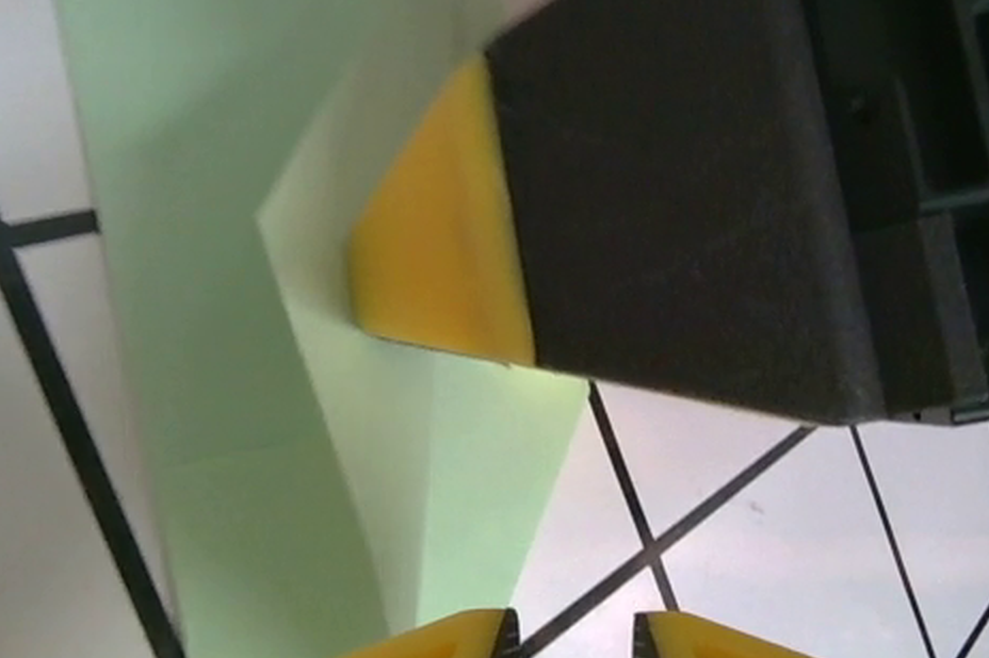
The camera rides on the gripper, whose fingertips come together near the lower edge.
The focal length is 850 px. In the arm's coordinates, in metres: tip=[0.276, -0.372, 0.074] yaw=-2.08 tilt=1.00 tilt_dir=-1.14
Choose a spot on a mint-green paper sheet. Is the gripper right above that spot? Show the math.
Mint-green paper sheet: at (352, 484)
Where the gripper would land: (311, 628)
Gap right in the image: about 0.006 m
Gap up in the image: about 0.024 m
Image right, in the arm's axes = (cos(yaw), sin(yaw)) = (cos(-2.08), sin(-2.08)) = (-0.487, -0.873)
Image up, in the arm's axes = (-sin(yaw), cos(yaw)) = (0.873, -0.487)
Move = gap right * image right + gap up * image up = 0.006 * (-0.487, -0.873) + 0.024 * (0.873, -0.487) = (0.018, -0.017) m
Target = tip + move = (0.276, -0.372) + (0.018, -0.017) = (0.294, -0.389) m
Length of the move = sqrt(0.018^2 + (-0.017)^2) = 0.025 m
Lined up (within 0.02 m)? 0.025 >= 0.02, so no
